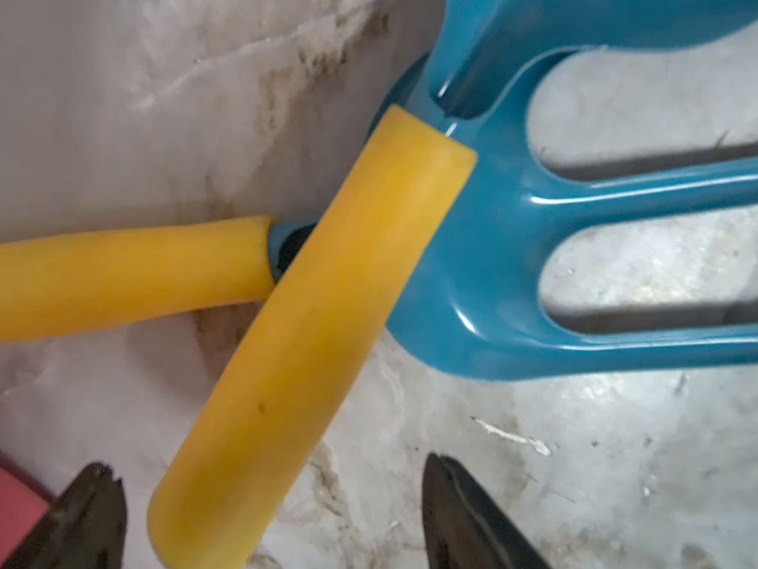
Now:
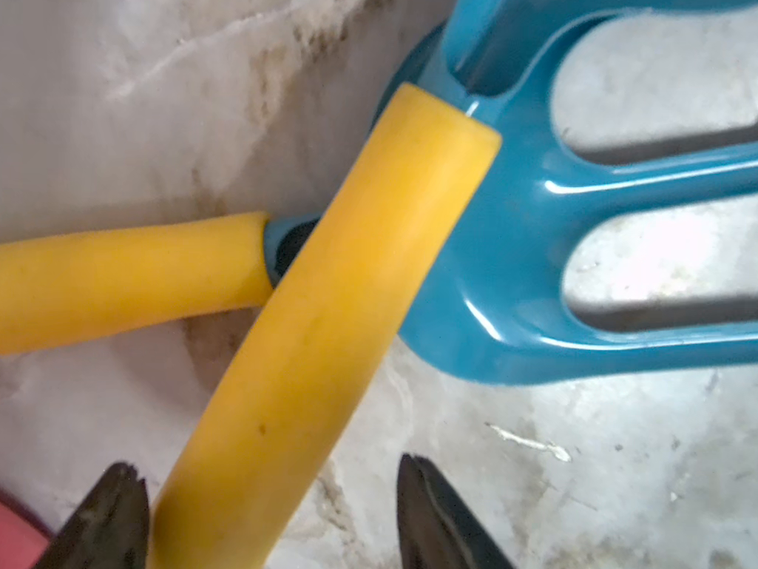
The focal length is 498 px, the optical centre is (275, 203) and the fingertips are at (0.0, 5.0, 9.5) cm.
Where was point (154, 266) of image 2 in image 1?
[169, 261]
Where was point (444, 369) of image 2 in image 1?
[432, 365]
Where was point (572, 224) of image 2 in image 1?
[547, 234]
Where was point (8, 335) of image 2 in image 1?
[37, 321]
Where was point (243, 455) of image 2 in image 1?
[245, 433]
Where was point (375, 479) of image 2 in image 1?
[368, 467]
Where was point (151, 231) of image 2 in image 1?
[167, 231]
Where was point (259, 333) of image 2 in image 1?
[262, 323]
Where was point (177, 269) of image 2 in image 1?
[189, 265]
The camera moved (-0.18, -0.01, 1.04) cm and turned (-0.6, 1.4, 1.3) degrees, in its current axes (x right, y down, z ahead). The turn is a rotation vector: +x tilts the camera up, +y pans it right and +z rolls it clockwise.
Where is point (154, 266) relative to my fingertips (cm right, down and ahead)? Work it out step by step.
In image 1: (169, 261)
Lens distortion: small
Without the rotation = (169, 261) rotated by (0.6, -1.4, -1.3) degrees = (158, 259)
Disparity in y = 259 - 266 = -7 px, too small to triangulate
Estimated depth ≈ 9.9 cm
Right of the camera = (x - centre x) * depth / focal length = (154 - 275) * 9.9 / 498 = -2.4 cm
Down from the camera = (y - centre y) * depth / focal length = (266 - 203) * 9.9 / 498 = 1.3 cm
Offset = (right, down, depth) - fingertips = (-2.4, 1.3, 9.9) - (0.0, 5.0, 9.5) = (-2.4, -3.7, 0.4) cm
Would closing now pinch that exact spot? no
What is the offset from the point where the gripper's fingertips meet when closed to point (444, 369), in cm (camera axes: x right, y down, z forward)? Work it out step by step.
In image 1: (432, 365)
Lens distortion: small
Without the rotation = (432, 365) rotated by (0.6, -1.4, -1.3) degrees = (422, 355)
Disparity in x = 422 - 444 = -22 px
Pixels from centre = 422 - 275 = 147 px
Depth = (focal length * move right - pixels from centre * move ahead) / disparity = (498 * (-0.18) - 147 * 1.04) / (-22) = (-89.64 - 152.88) / (-22) = -242.52 / (-22) = 11.0 cm
Right of the camera ≈ 3.8 cm
Down from the camera ≈ 3.4 cm
Offset = (right, down, depth) - fingertips = (3.8, 3.4, 11.0) - (0.0, 5.0, 9.5) = (3.8, -1.6, 1.5) cm
Would closing now pinch that exact spot? no
